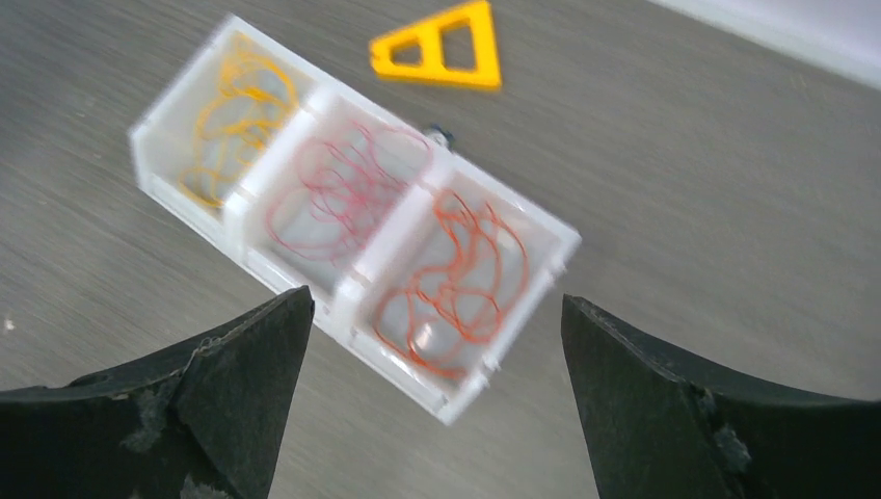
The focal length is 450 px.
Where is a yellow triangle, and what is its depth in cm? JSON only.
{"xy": [417, 35], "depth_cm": 45.3}
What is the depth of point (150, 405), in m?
0.068
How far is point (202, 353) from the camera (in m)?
0.090
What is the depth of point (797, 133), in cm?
42.0
